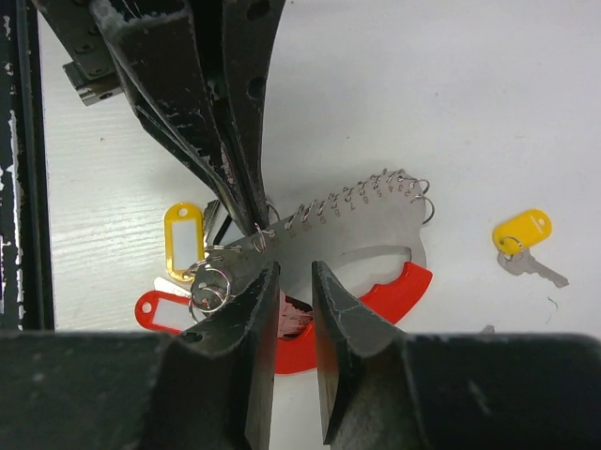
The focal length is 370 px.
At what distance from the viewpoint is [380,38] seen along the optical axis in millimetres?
277

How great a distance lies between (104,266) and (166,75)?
145 mm

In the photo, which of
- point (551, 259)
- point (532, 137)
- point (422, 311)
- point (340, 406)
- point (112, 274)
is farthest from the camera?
point (532, 137)

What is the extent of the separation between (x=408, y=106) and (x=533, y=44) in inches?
5.25

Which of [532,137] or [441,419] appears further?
[532,137]

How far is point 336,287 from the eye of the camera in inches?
4.40

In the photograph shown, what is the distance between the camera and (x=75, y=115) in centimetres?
23.0

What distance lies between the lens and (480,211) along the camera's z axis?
0.834 feet

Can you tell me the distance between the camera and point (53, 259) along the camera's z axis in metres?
0.208

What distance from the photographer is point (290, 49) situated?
26.3cm

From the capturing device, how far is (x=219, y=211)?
0.227m

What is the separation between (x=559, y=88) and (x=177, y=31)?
12.42 inches

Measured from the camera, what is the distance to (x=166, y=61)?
101 mm

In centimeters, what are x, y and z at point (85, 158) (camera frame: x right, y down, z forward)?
(-13.2, -4.2, 22.4)

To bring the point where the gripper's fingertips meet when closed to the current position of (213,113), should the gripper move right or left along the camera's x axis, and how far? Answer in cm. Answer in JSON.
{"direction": "left", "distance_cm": 3.0}

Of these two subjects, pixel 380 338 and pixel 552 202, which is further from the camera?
pixel 552 202

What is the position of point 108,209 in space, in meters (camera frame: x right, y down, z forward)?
(-0.115, -0.010, 0.219)

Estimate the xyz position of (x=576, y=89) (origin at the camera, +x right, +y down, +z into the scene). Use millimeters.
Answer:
(223, -111, 293)

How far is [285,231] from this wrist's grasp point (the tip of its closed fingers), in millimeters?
56

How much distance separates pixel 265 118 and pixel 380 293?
0.451 feet

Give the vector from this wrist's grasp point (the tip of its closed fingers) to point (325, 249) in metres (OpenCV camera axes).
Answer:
(0.016, -0.003, 0.063)

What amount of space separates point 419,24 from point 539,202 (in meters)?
0.164

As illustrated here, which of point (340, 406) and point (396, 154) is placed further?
point (396, 154)

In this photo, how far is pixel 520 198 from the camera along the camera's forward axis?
0.262 m

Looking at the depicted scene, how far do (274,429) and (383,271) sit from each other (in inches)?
4.43

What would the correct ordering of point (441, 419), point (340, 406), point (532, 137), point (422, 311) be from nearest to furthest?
point (441, 419) < point (340, 406) < point (422, 311) < point (532, 137)

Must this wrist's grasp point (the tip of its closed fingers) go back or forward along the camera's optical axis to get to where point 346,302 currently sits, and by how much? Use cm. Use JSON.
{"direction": "back", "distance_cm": 5.1}
